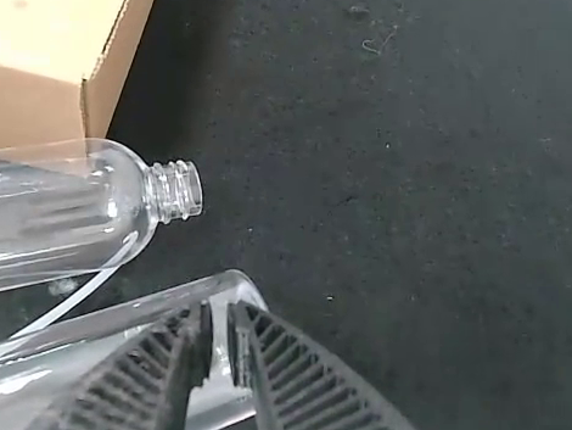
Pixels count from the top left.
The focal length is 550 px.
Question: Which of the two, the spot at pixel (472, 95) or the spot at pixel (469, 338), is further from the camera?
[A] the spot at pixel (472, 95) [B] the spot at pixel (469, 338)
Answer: [A]

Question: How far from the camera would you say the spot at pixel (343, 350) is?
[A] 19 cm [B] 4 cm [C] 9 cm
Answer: [A]

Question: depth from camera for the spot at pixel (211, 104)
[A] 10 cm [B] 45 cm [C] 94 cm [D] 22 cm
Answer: [D]

